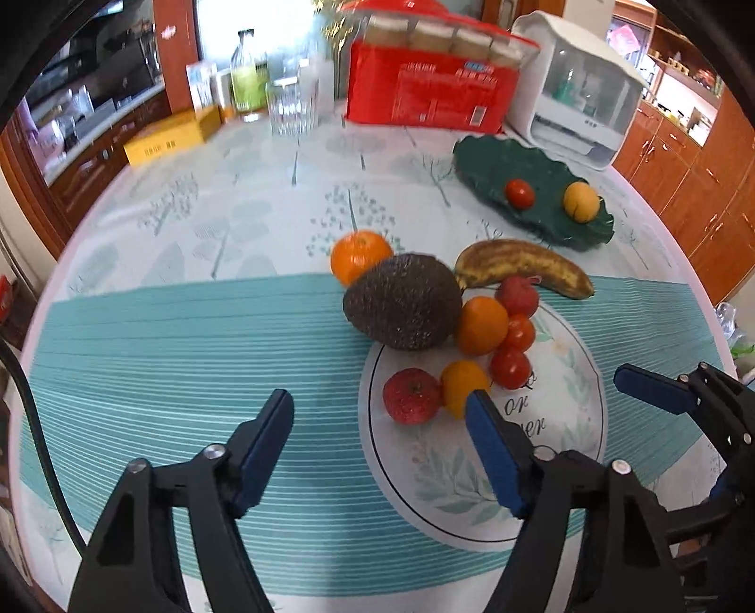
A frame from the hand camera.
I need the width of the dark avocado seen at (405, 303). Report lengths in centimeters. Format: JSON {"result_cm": 6.4}
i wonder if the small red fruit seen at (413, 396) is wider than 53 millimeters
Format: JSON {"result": false}
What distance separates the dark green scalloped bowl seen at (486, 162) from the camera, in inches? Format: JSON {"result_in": 13.2}
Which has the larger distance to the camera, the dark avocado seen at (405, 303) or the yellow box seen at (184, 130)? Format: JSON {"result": "yellow box"}
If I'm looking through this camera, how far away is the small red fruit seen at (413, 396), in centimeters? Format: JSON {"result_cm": 15.5}
